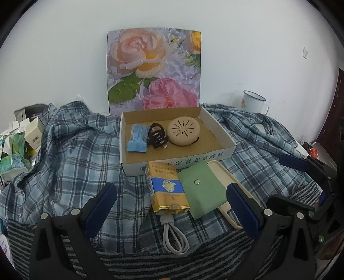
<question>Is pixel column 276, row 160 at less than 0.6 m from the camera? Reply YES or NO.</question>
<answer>YES</answer>
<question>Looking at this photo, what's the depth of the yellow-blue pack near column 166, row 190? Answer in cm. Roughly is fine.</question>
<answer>roughly 18 cm</answer>
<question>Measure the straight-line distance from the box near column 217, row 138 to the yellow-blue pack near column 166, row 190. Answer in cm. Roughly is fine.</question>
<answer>roughly 21 cm</answer>
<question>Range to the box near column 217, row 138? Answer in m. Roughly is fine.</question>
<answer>roughly 0.33 m</answer>
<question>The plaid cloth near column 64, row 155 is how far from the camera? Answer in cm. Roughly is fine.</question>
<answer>roughly 24 cm</answer>
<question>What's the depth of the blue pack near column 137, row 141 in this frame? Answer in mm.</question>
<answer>roughly 266 mm</answer>
